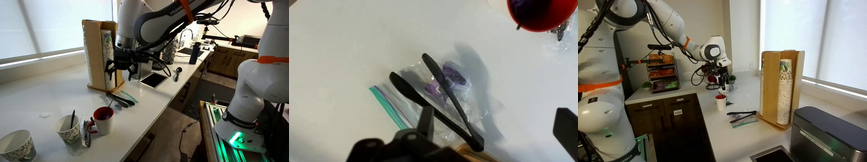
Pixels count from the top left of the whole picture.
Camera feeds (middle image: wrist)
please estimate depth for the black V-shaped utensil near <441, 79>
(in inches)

Approximately 13.7 inches.

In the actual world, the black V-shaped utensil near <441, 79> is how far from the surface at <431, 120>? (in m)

Approximately 0.212 metres.

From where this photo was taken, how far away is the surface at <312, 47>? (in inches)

Approximately 13.9 inches.

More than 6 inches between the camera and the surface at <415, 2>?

Yes.

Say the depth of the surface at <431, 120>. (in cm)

Approximately 13.7 centimetres.

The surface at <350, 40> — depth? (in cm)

Approximately 35.2 centimetres.

